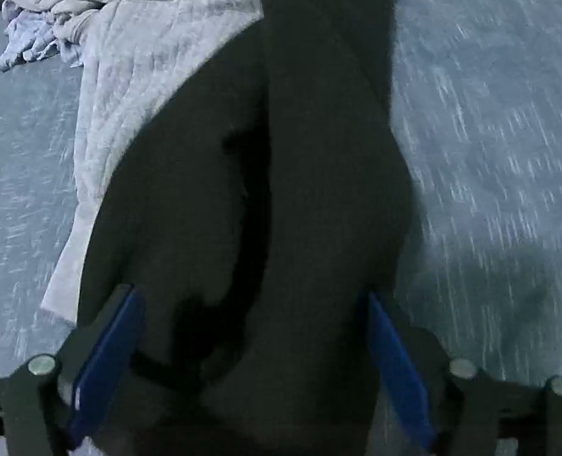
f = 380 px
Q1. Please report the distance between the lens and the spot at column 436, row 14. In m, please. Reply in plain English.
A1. In this image, the depth of the spot at column 436, row 14 is roughly 0.230 m.

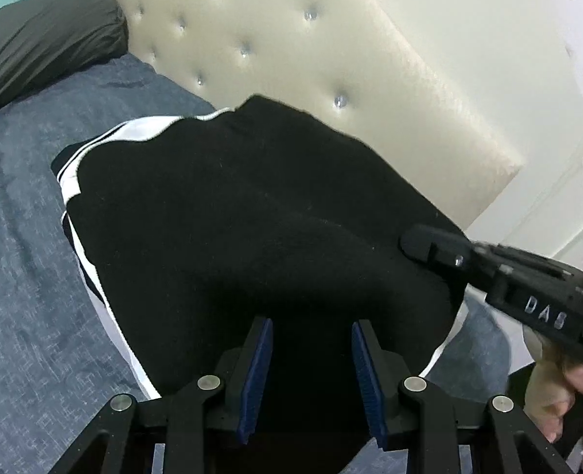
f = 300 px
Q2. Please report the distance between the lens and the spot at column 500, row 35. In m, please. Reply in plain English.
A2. In this image, the depth of the spot at column 500, row 35 is roughly 0.226 m.

